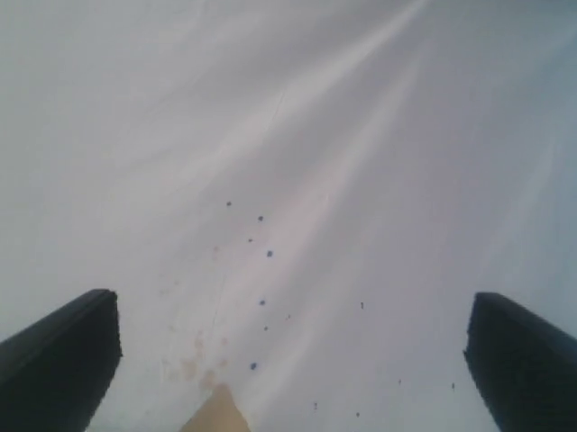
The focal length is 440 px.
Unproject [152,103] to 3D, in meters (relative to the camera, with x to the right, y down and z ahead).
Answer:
(-0.214, -0.149, 0.710)

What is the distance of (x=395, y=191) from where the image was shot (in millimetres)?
759

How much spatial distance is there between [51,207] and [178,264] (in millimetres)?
210

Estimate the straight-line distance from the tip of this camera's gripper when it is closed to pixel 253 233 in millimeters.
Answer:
611

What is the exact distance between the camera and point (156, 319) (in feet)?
2.31

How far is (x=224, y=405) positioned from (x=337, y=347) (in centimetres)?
20.4

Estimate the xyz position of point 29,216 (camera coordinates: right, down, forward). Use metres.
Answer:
(-0.392, 0.031, 0.682)

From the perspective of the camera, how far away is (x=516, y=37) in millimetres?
786

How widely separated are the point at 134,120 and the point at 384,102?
1.352ft

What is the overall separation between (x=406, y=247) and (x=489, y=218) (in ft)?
0.52

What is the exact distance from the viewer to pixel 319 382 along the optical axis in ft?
2.44

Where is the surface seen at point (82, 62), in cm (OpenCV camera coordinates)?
(-31.9, -20.9, 69.8)

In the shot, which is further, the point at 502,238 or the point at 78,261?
the point at 502,238

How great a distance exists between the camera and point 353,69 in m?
0.75

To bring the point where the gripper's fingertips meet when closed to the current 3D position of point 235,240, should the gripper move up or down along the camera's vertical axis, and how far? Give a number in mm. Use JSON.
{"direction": "down", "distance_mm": 41}

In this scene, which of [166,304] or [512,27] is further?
[512,27]

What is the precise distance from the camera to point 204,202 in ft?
2.35

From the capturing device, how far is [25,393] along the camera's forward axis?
0.08 metres

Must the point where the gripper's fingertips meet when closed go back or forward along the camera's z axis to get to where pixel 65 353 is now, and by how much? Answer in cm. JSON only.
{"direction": "back", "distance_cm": 2.7}

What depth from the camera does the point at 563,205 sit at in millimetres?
794

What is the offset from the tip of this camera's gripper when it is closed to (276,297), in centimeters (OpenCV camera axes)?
(-2.0, 13.5, 61.2)

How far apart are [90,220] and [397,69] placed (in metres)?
0.56

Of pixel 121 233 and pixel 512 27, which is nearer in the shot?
pixel 121 233

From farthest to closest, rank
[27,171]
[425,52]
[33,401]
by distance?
1. [425,52]
2. [27,171]
3. [33,401]

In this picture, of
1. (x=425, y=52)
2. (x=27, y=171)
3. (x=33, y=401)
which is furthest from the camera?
(x=425, y=52)

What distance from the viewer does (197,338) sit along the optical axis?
71.3 centimetres

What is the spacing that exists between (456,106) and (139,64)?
535mm
